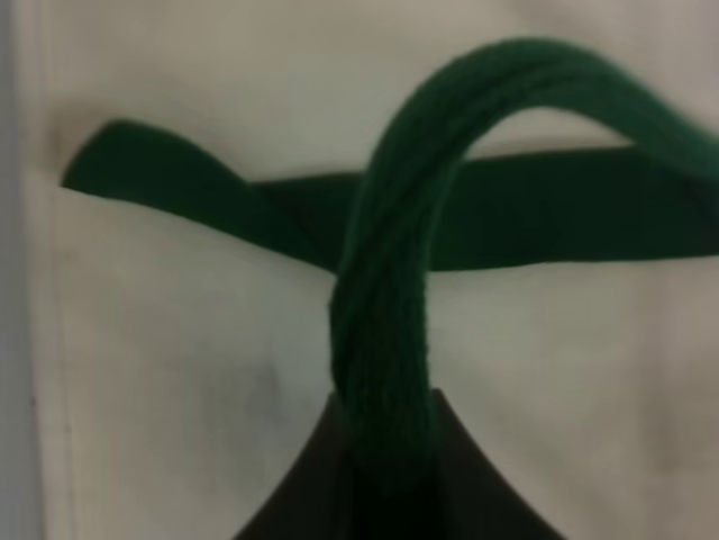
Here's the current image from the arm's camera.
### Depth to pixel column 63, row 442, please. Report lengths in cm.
31.6 centimetres

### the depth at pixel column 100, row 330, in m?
0.310 metres

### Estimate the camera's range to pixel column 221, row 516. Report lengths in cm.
31.4 centimetres

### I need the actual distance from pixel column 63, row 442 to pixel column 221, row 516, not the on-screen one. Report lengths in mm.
80 millimetres

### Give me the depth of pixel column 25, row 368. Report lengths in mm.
319 millimetres

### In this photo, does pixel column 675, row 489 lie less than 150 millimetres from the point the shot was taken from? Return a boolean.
False

